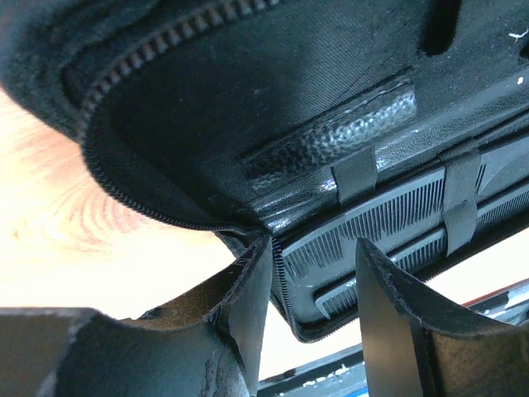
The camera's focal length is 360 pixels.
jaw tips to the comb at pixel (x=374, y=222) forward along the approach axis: 15 mm
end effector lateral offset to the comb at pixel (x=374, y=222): right by 27 mm
